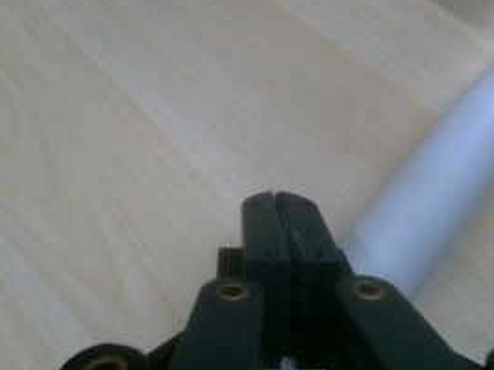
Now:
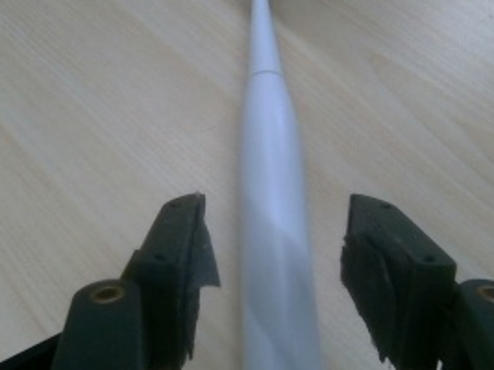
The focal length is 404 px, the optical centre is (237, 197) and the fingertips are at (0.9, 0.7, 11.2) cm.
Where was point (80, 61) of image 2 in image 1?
[221, 44]
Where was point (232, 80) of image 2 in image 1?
[395, 68]
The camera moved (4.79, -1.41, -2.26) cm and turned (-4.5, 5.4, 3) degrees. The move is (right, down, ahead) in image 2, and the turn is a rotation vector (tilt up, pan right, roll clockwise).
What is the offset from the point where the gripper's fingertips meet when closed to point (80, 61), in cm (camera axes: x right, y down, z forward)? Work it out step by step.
Match in image 1: (221, 44)
Lens distortion: small
Without the rotation = (221, 44) rotated by (4.5, -5.4, -3) degrees = (172, 7)
Shift in x = 172 - 80 = 92 px
Pixels from centre = 172 - 237 = -65 px
Depth = (focal length · move right - pixels from centre · move ahead) / shift = (404 · 4.79 - (-65) · (-2.26)) / 92 = (1935.16 - 146.9) / 92 = 1788.26 / 92 = 19.4 cm
Right of the camera = (x - centre x) · depth / focal length = (80 - 237) · 19.4 / 404 = -7.5 cm
Down from the camera = (y - centre y) · depth / focal length = (61 - 197) · 19.4 / 404 = -6.5 cm
From the fingertips = (right, down, depth) - fingertips = (-7.5, -6.5, 19.4) - (0.9, 0.7, 11.2) = (-8.4, -7.2, 8.2) cm
Would closing now pinch that exact spot? no
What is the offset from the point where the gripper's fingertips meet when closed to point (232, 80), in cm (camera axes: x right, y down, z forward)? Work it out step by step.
Match in image 1: (395, 68)
Lens distortion: small
Without the rotation = (395, 68) rotated by (4.5, -5.4, -3) degrees = (349, 30)
Shift in x = 349 - 232 = 117 px
Pixels from centre = 349 - 237 = 112 px
Depth = (focal length · move right - pixels from centre · move ahead) / shift = (404 · 4.79 - 112 · (-2.26)) / 117 = (1935.16 - (-253.12)) / 117 = 2188.28 / 117 = 18.7 cm
Right of the camera = (x - centre x) · depth / focal length = (232 - 237) · 18.7 / 404 = -0.2 cm
Down from the camera = (y - centre y) · depth / focal length = (80 - 197) · 18.7 / 404 = -5.4 cm
From the fingertips = (right, down, depth) - fingertips = (-0.2, -5.4, 18.7) - (0.9, 0.7, 11.2) = (-1.1, -6.1, 7.5) cm
Would closing now pinch that exact spot? no
